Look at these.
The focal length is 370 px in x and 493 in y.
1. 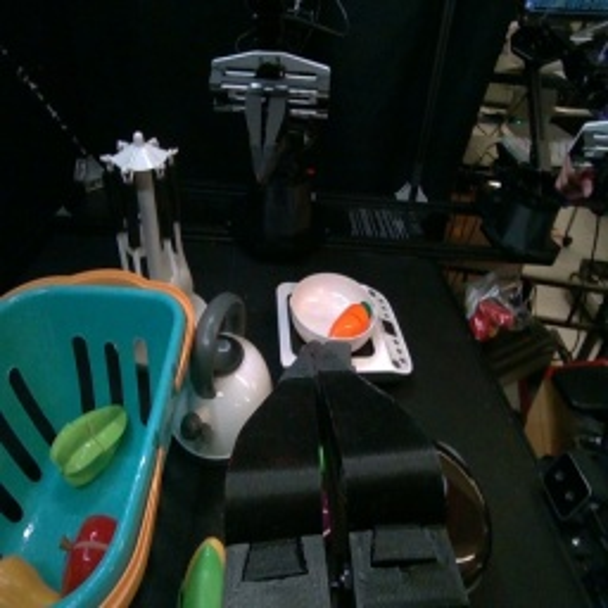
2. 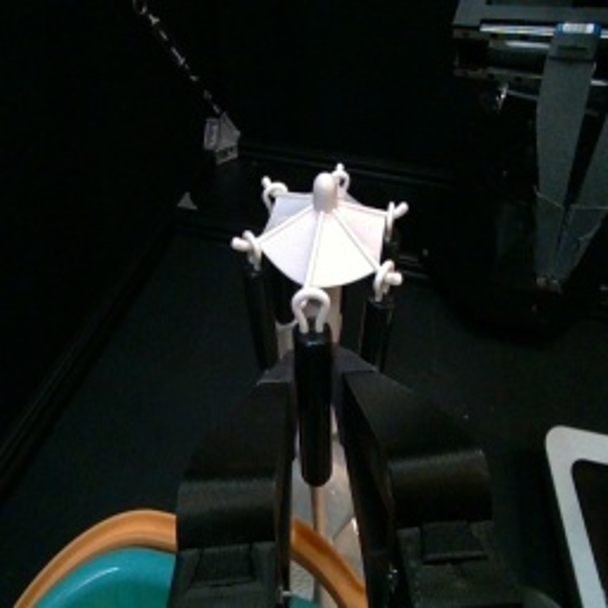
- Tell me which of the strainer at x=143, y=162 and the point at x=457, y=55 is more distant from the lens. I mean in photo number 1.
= point at x=457, y=55
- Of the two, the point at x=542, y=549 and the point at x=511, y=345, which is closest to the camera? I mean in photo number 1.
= point at x=542, y=549
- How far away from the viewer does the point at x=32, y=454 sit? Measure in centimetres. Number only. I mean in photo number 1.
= 34.1
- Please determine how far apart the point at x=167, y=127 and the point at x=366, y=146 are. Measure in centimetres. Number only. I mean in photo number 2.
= 31.3
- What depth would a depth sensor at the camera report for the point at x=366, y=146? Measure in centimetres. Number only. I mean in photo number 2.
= 61.8
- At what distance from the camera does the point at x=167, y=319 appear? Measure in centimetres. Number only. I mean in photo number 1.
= 35.6
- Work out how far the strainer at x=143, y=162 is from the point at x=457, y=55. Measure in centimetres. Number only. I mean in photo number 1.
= 66.4
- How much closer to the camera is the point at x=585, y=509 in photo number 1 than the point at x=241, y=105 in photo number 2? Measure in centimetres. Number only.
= 26.3
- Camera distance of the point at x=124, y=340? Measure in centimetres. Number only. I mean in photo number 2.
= 40.4
